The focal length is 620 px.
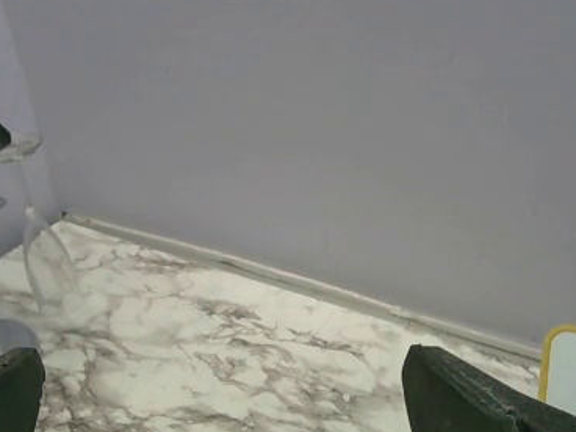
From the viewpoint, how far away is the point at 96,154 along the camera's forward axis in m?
0.965

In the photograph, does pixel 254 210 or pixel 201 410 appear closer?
pixel 201 410

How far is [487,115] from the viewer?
653 mm

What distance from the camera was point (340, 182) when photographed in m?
0.774

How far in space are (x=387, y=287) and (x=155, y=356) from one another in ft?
1.022

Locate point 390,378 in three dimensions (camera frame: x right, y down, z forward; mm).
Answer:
(116, 184, 691)

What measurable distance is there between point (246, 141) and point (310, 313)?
0.782 ft

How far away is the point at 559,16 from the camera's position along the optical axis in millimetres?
584

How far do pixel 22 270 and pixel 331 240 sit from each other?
18.12 inches

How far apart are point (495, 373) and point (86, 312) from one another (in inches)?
20.39

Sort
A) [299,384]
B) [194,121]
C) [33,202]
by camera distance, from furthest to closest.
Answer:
[33,202], [194,121], [299,384]

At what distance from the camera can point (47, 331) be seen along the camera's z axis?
76.8cm

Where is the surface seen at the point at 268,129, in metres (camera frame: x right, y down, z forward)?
(-0.026, -0.107, 0.790)

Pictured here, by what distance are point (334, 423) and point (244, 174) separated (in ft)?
1.177

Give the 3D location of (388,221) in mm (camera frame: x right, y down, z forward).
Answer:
(122, 8, 765)

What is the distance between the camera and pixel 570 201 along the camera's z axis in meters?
0.651

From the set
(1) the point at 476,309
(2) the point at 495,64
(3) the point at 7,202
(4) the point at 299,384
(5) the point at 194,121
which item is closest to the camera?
(2) the point at 495,64

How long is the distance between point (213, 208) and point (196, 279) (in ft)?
0.352

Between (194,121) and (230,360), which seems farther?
(194,121)

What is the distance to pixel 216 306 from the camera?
810 mm

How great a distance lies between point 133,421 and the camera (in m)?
0.635

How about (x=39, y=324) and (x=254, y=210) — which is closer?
(x=39, y=324)

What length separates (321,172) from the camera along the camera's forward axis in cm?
78.1
